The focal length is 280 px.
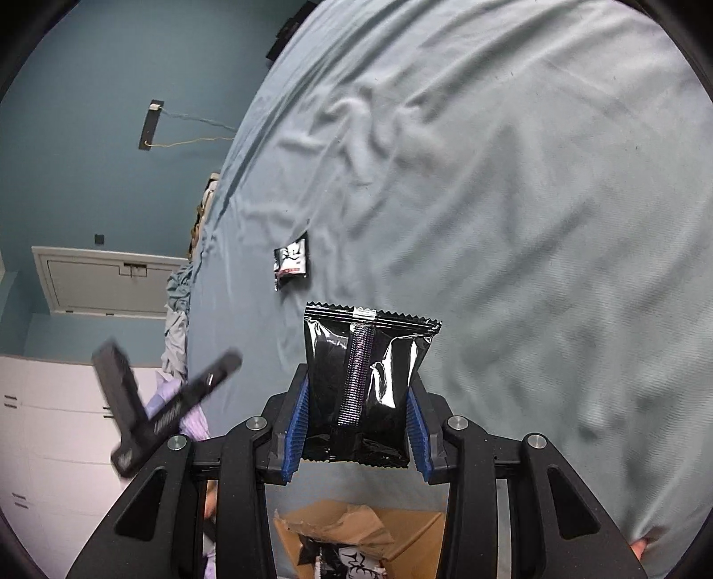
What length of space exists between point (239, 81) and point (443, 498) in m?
1.88

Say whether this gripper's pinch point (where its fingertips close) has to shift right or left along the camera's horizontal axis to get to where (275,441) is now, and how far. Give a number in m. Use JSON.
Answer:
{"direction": "left", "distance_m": 0.025}

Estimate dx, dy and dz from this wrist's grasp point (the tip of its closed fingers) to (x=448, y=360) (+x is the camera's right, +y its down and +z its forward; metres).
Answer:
(0.061, 0.004, 0.050)

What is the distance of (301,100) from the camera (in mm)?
375

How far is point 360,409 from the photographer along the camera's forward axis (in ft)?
0.32

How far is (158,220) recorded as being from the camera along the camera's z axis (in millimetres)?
1597

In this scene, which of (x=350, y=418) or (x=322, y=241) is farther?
(x=322, y=241)

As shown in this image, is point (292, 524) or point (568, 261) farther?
point (292, 524)

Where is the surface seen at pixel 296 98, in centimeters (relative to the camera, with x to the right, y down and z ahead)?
(-11.1, -37.0, 39.2)

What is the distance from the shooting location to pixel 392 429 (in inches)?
3.87

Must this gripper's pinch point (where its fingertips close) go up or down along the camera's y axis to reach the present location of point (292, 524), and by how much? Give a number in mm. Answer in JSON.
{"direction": "down", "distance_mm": 143}

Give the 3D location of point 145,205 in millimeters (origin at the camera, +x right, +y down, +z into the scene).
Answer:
(-1515, -693, 1454)

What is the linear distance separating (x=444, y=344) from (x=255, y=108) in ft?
2.61

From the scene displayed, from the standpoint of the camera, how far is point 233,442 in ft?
0.22

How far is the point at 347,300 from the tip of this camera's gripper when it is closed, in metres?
0.14

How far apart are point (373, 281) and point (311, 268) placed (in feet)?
0.33

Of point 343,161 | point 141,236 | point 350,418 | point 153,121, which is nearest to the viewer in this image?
point 350,418

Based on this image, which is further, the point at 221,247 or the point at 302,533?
the point at 221,247

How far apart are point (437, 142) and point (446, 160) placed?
2.0 centimetres

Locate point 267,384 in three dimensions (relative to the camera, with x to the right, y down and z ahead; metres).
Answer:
(-0.135, 0.125, 0.388)

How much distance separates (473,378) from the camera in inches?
6.44

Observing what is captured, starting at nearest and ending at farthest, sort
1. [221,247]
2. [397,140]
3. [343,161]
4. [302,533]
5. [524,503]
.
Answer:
[524,503]
[302,533]
[397,140]
[343,161]
[221,247]

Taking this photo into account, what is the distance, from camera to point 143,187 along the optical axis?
134.2 centimetres

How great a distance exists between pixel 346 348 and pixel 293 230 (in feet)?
0.92

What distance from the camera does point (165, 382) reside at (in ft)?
3.43

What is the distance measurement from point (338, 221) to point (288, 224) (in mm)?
116

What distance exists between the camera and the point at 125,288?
1.87 metres
